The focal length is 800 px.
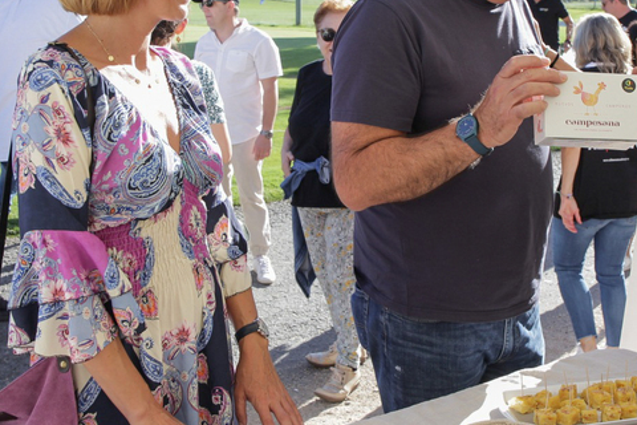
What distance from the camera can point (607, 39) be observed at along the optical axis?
411 centimetres

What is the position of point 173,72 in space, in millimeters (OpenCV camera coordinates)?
(-339, -331, 1906)

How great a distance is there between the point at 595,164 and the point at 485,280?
7.74 ft

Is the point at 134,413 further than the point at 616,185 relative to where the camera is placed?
No

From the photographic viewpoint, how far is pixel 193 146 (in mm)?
1829

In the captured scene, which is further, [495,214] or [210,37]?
[210,37]

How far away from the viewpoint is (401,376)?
219cm

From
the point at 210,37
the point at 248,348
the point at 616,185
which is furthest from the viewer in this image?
the point at 210,37

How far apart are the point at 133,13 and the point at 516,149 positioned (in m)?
1.01

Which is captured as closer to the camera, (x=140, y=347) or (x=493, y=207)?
(x=140, y=347)

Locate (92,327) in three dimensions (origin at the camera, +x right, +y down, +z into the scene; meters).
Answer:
(-0.42, 0.21, 1.59)

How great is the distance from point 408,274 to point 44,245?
906mm

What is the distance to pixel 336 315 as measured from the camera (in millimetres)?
4438

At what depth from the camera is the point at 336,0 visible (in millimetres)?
4918

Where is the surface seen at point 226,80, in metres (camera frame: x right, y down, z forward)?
(-0.68, -0.99, 5.98)

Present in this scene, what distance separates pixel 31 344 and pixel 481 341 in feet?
3.58

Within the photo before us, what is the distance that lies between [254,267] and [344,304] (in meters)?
1.64

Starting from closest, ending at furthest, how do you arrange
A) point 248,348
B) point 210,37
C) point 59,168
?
1. point 59,168
2. point 248,348
3. point 210,37

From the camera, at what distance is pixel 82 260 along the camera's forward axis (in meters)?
1.60

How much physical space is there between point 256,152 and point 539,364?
3.95 m

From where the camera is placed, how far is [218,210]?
1.89 m

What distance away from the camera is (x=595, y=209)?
4198 mm

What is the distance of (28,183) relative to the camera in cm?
156
